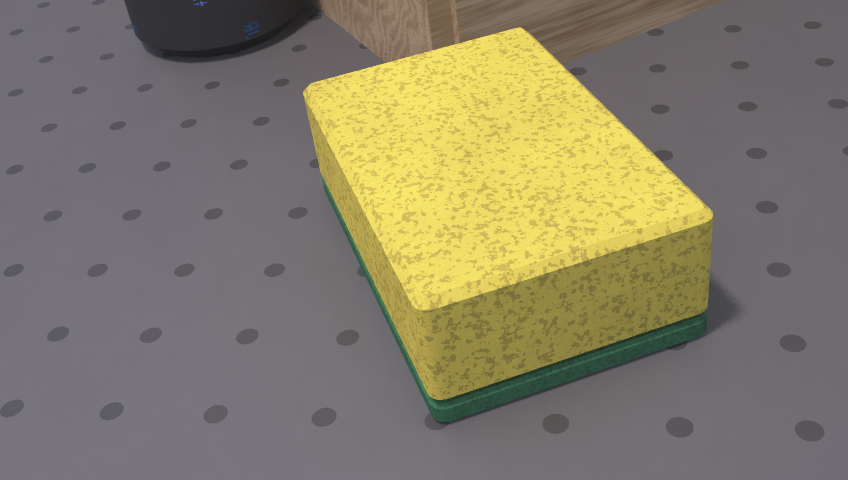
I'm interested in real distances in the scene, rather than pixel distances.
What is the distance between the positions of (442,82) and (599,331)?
0.282 ft

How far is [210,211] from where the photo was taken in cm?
30.0

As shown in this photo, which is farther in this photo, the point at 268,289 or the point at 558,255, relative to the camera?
the point at 268,289

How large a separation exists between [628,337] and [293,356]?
80 millimetres

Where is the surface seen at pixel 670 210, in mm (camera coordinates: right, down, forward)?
(52, -6, 214)

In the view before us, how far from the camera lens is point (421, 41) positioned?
0.33 meters

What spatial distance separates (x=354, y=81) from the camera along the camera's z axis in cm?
27.7

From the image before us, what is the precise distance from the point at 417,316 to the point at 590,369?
4.7cm

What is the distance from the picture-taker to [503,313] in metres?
0.21

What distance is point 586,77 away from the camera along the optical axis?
0.34 metres

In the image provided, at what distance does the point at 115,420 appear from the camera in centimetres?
23.6

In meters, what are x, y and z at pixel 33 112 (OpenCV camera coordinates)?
(-0.140, -0.046, 0.364)

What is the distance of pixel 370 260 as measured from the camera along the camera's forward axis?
0.805 ft

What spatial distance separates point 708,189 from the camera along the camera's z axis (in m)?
0.28

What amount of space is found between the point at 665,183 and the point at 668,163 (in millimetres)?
71

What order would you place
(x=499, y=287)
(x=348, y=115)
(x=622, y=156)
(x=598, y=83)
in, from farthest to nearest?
(x=598, y=83)
(x=348, y=115)
(x=622, y=156)
(x=499, y=287)

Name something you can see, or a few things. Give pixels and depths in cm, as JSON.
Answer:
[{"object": "sponge", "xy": [507, 220], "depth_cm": 21.9}]

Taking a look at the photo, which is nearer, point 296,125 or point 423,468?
point 423,468
